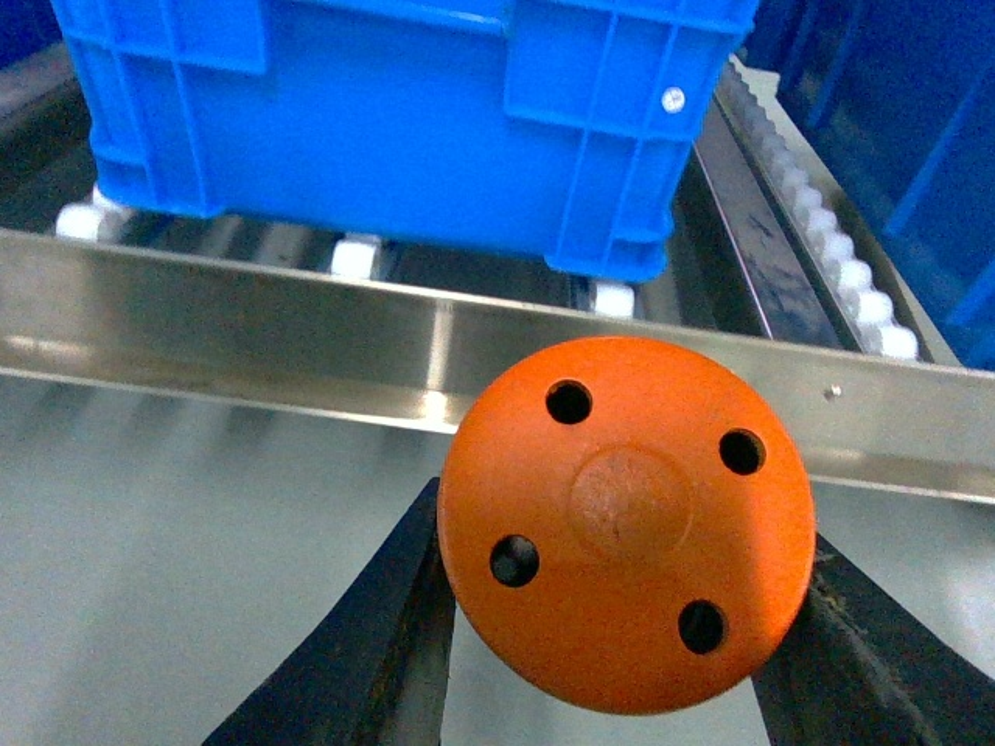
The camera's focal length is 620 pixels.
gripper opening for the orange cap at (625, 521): 0.044 m
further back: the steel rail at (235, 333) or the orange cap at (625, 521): The steel rail
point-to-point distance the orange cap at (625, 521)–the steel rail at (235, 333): 0.266 m
